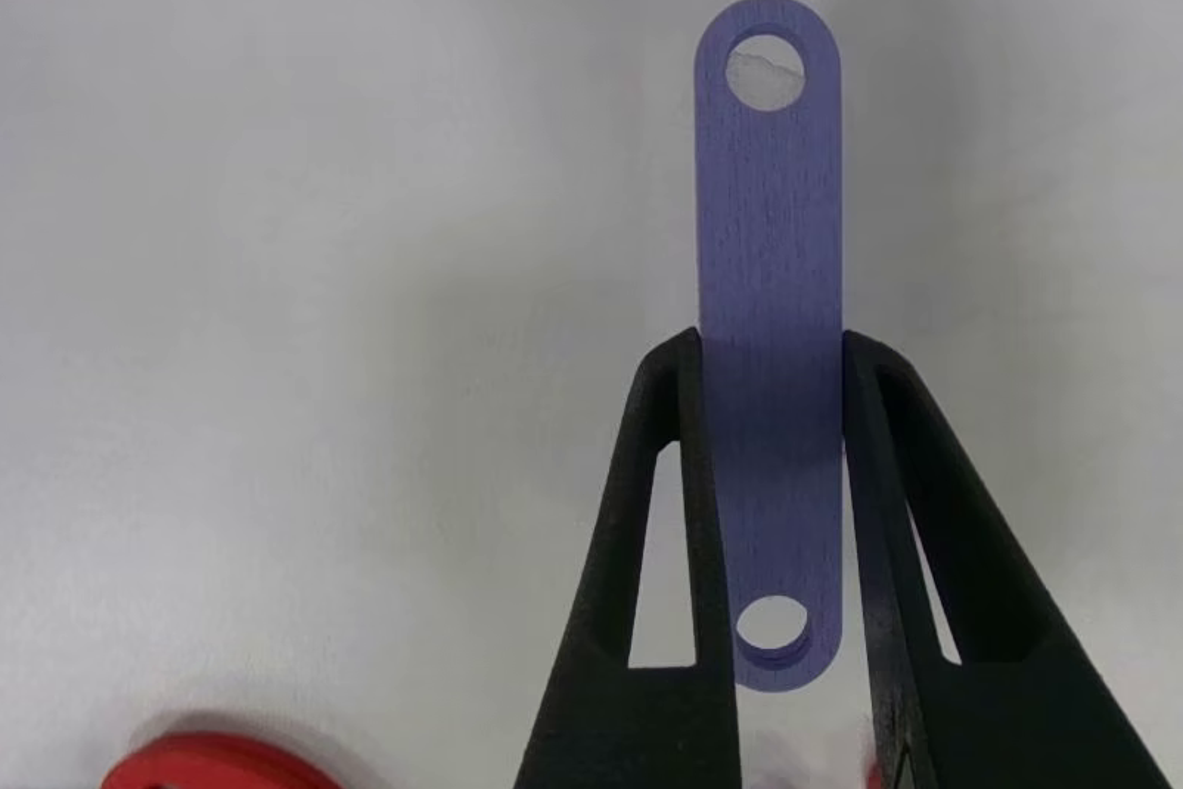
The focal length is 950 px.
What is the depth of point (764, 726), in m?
0.160
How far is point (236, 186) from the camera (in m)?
0.151
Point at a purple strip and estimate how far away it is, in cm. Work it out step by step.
Pixel: (764, 151)
Opposite edges: (704, 345), (841, 343)
Apparent span = √((841 - 704)² + (345 - 343)²) = 137 px
Real span ≈ 1.8 cm
Distance from the camera = focal length · real span / apparent span = 950 · 1.8 / 137 = 12.5 cm
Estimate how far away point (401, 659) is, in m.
0.159
